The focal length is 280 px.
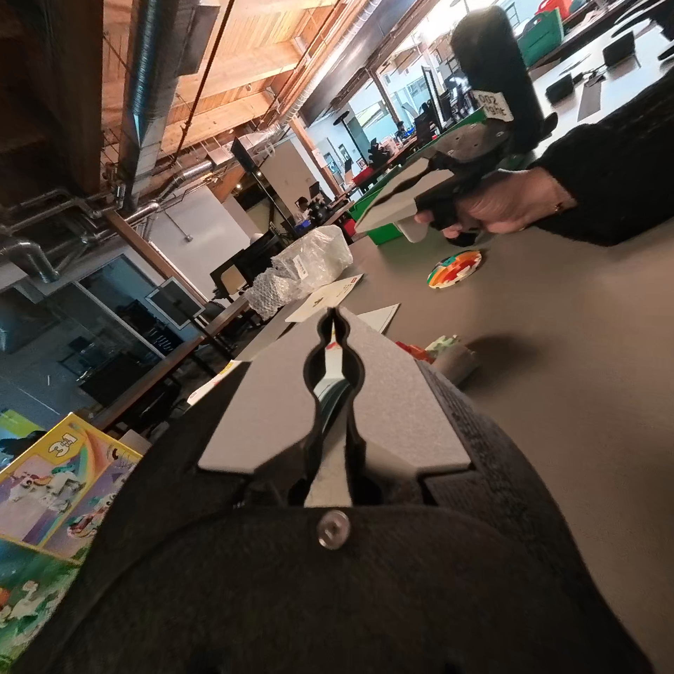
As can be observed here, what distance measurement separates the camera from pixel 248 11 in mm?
3381

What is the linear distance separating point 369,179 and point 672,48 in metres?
4.072

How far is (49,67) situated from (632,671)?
4.396 metres

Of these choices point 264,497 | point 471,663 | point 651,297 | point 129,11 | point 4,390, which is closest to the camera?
point 471,663

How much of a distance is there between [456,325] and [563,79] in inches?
55.17

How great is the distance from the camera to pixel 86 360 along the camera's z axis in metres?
4.957

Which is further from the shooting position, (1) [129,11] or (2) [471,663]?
(1) [129,11]

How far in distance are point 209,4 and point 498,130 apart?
11.303 feet

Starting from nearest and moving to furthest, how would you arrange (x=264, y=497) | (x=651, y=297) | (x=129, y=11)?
(x=264, y=497)
(x=651, y=297)
(x=129, y=11)

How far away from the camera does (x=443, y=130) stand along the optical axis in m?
1.811

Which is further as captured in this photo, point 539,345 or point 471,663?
point 539,345

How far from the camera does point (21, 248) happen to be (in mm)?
3527

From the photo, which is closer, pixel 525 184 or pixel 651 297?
pixel 651 297

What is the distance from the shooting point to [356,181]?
4.498 metres

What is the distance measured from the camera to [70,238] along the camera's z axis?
427.4 centimetres

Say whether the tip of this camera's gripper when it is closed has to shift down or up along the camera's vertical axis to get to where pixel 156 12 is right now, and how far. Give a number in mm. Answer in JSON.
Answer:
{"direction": "up", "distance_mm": 2434}

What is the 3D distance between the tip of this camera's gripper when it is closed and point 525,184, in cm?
24.9

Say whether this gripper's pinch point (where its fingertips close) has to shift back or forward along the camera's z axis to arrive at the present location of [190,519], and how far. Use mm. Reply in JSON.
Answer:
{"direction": "back", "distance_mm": 97}

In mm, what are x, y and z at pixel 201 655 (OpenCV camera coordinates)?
(-18, 42, 38)

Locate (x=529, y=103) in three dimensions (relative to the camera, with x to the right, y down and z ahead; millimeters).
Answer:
(164, -199, 241)

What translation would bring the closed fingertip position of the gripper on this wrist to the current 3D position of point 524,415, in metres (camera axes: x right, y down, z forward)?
(0.105, 0.059, 0.007)

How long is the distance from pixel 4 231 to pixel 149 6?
3.069 metres

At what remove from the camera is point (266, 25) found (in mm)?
4523

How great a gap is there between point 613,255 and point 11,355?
673.3 centimetres

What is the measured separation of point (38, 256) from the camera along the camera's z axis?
3.801 m

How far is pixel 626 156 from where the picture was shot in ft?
0.722

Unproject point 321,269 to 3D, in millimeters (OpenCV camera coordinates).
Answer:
(-33, -142, 593)
